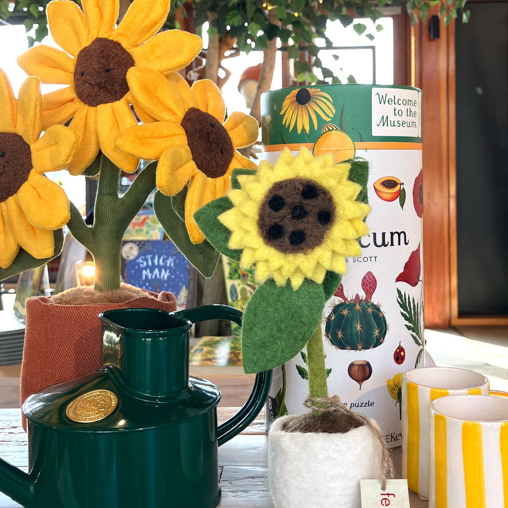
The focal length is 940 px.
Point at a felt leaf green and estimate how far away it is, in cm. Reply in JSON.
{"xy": [279, 323], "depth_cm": 55.1}
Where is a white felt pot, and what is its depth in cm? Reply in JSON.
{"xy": [321, 475], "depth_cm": 57.6}
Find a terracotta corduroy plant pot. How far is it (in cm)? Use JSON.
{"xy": [74, 332], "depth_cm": 63.0}
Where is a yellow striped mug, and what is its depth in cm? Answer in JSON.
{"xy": [488, 471], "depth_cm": 54.8}
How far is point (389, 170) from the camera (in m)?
0.69
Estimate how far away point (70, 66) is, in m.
0.63
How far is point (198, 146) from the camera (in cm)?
62.4
